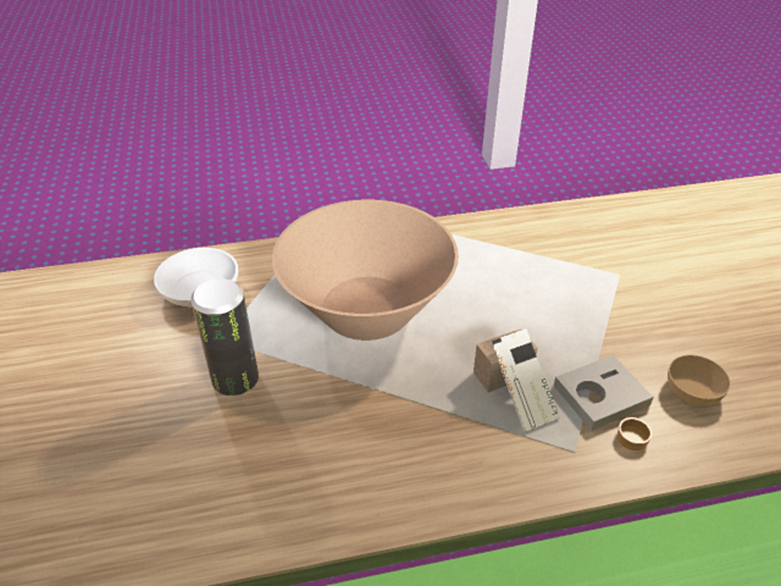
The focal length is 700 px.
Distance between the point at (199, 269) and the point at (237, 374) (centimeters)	23.3 cm
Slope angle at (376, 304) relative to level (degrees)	0 deg
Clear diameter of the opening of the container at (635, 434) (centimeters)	3.0 cm
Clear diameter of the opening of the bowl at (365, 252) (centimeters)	21.2 cm
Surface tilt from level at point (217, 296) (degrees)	0 deg
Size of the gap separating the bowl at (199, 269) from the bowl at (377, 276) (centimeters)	8.2 cm
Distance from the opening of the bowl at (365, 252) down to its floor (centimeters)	8.5 cm
